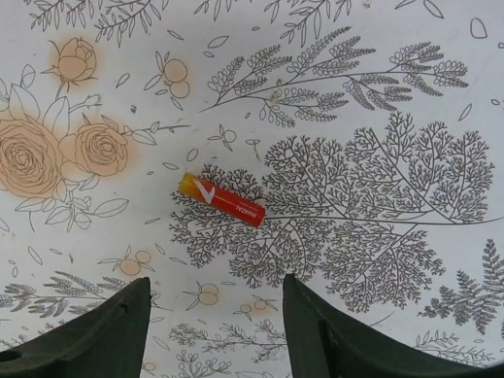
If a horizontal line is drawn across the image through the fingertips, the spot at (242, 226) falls above it.
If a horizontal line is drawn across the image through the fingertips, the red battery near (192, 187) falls above it.
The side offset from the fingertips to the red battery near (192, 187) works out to 0.5 inches left.
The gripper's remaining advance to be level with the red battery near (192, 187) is 2.1 inches.
